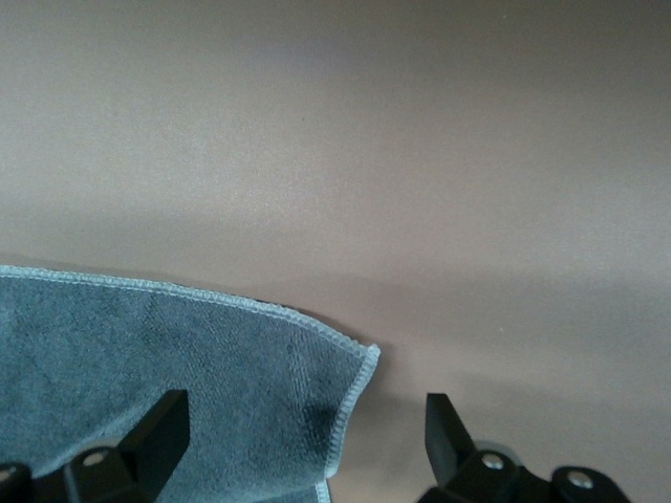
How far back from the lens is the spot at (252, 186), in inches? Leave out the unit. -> 7.9
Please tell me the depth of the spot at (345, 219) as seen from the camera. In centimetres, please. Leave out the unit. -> 19.6
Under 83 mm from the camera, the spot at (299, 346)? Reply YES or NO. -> NO
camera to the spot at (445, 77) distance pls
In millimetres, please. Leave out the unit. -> 188
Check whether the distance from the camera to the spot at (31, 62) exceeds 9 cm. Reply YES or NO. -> YES
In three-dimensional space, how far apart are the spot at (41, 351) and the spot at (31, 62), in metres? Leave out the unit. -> 0.152
